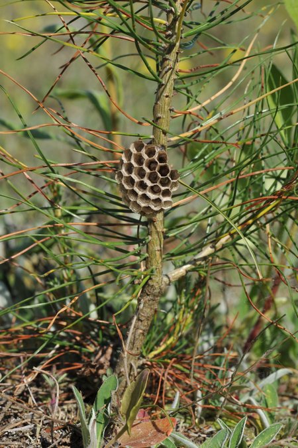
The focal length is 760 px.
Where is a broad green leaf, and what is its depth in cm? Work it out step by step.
Position in the image: (281, 101)
Opposite edges: (273, 63), (287, 142)
Apparent size = sqrt((287 - 273)^2 + (142 - 63)^2) = 80 px
True size: about 4.2 cm
Distance = focal length * true size / apparent size = 760 * 4.2 / 80 = 39.9 cm
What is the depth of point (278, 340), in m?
0.439
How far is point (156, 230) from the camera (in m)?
0.328
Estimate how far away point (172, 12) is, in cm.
30.8
